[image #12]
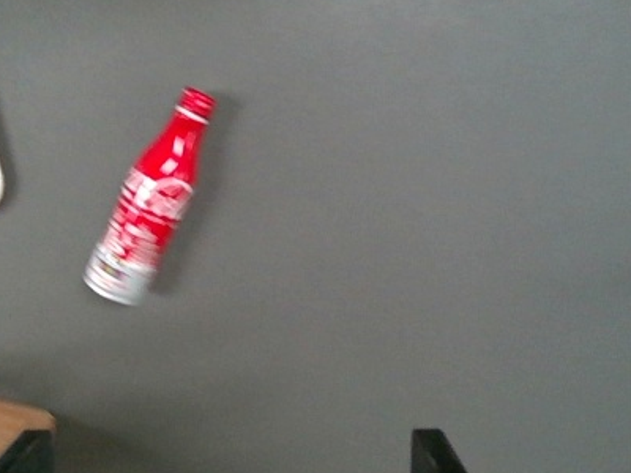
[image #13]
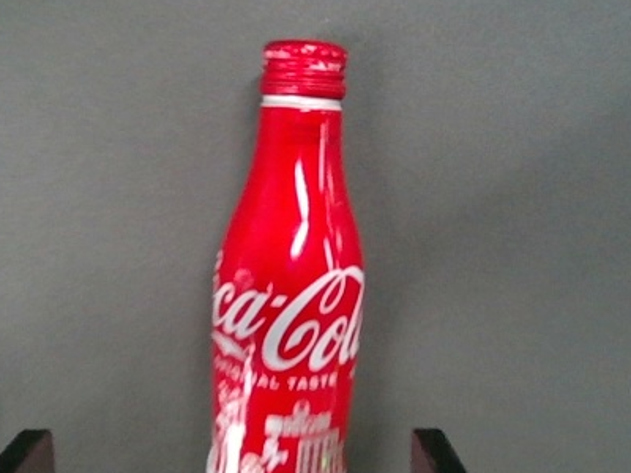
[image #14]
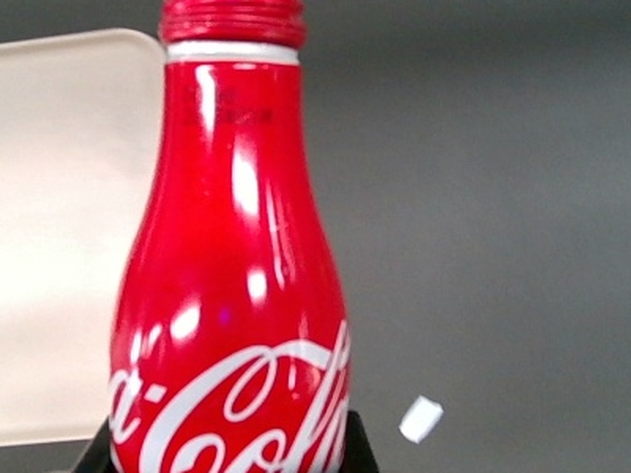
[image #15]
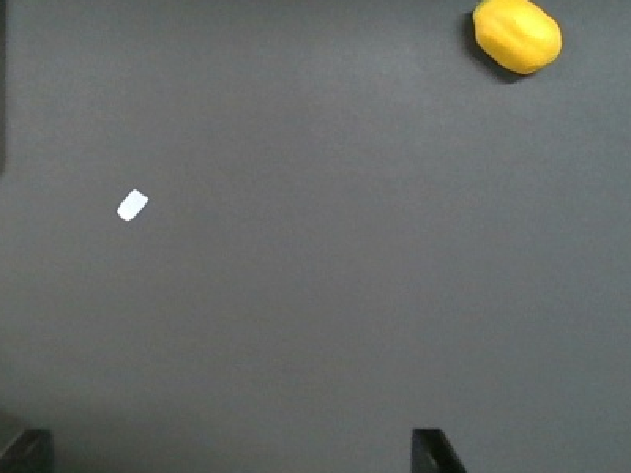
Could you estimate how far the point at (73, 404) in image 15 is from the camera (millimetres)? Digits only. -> 563
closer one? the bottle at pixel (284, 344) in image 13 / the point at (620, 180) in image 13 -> bottle at pixel (284, 344) in image 13
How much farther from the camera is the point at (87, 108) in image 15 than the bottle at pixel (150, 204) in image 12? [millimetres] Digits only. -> 80
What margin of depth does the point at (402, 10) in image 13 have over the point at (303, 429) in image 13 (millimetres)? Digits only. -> 34
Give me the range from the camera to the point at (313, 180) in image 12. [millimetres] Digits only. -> 535
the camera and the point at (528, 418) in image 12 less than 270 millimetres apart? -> no
